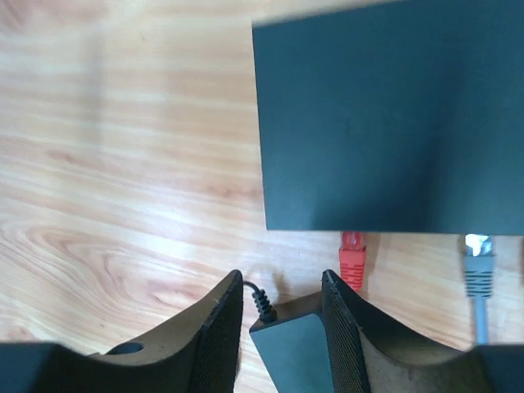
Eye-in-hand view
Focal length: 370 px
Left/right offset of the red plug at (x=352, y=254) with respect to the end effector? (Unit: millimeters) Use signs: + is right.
+35
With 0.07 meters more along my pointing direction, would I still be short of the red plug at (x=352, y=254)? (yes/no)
no
